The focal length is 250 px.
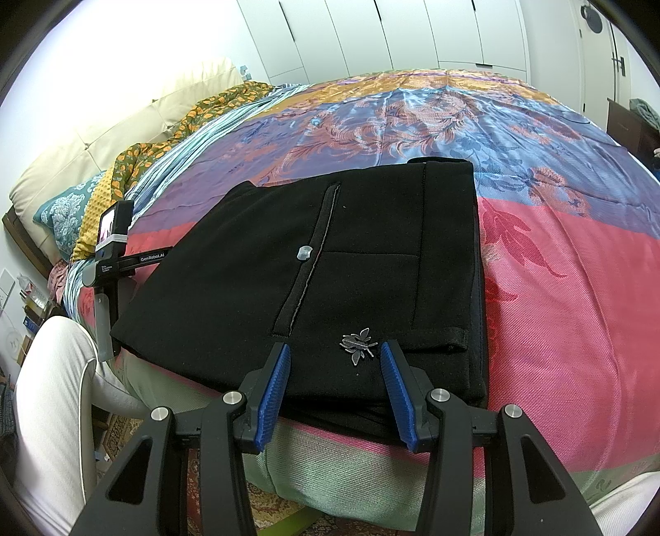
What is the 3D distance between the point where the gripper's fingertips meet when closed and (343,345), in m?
0.008

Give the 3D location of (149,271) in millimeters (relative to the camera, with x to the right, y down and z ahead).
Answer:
(-270, -20, 301)

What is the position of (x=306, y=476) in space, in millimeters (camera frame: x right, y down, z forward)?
(-15, 106, 111)

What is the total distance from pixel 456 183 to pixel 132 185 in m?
0.99

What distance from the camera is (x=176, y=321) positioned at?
16.5 centimetres

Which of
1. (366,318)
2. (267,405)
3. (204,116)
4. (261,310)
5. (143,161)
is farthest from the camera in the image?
(204,116)

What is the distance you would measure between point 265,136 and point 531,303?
0.71 m

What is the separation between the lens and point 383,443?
10.9cm

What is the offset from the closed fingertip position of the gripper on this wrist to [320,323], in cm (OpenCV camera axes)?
(-0.8, -1.6, 0.7)

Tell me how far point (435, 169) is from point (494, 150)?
0.22 m

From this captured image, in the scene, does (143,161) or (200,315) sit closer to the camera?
(200,315)

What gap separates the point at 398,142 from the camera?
35.7 centimetres

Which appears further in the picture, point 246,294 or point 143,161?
point 143,161

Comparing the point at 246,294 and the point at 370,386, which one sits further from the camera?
the point at 246,294

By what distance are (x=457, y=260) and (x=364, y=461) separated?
11.8cm

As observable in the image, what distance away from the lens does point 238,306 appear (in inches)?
6.29

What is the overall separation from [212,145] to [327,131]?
1.770 ft

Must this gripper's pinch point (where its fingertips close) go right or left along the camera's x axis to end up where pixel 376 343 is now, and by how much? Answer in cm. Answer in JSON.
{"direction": "right", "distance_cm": 2.1}

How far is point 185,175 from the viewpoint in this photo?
24.61 inches

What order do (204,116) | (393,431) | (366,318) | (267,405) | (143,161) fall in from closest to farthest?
(267,405)
(393,431)
(366,318)
(143,161)
(204,116)

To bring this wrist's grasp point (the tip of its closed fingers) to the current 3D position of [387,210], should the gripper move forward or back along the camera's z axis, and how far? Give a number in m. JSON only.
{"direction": "forward", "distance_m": 0.033}

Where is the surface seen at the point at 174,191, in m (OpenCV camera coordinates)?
(-0.441, -0.262, 0.570)

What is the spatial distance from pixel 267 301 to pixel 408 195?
117mm

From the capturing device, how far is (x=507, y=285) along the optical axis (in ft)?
0.49

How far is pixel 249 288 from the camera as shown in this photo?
6.60 inches

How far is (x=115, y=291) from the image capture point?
9.85 inches

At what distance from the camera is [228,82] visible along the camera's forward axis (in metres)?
1.21
